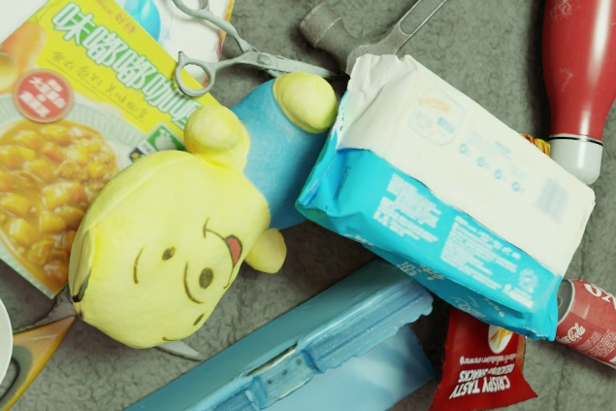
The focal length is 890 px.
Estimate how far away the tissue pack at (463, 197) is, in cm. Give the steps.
Endpoints: (335, 119), (571, 261)
Real size: about 17.9 cm
Apparent size = sqrt((571 - 335)^2 + (261 - 119)^2) = 275 px
Depth = focal length * real size / apparent size = 890 * 17.9 / 275 = 57.9 cm
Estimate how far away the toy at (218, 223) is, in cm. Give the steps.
Endpoints: (74, 310), (336, 98)
Real size: about 21.6 cm
Apparent size = sqrt((336 - 74)^2 + (310 - 98)^2) = 337 px
Depth = focal length * real size / apparent size = 890 * 21.6 / 337 = 57.0 cm
